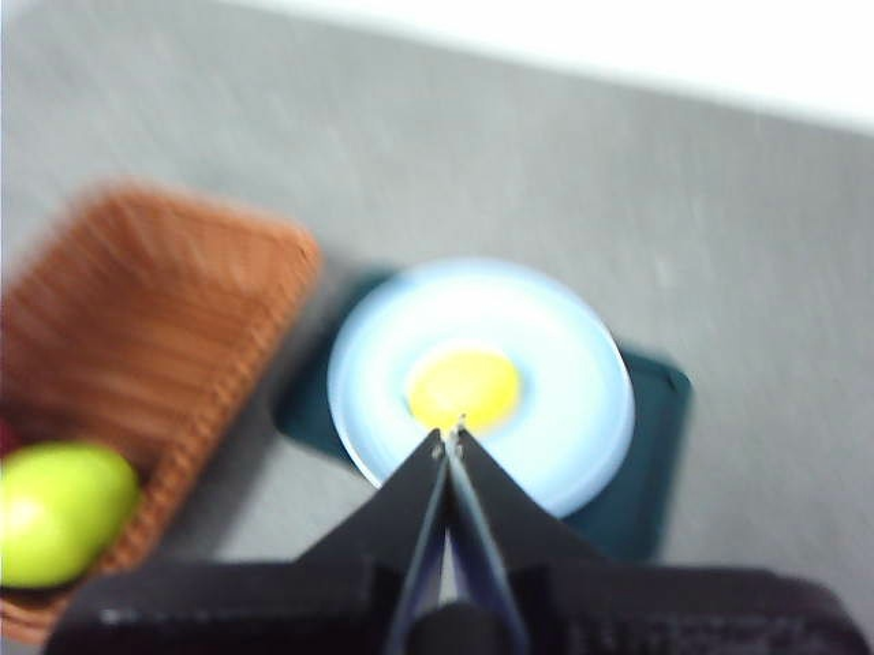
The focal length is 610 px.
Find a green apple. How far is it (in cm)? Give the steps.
Location: (68, 491)
Opposite edges: (69, 442), (69, 580)
Size in pixels = 580 - 442 = 138 px
Real size ≈ 7.2 cm
Depth = focal length · real size / size in pixels = 610 · 7.2 / 138 = 31.8 cm
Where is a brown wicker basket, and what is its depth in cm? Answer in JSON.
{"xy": [146, 319], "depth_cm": 46.6}
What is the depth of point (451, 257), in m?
0.526
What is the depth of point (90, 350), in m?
0.449
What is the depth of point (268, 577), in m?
0.056
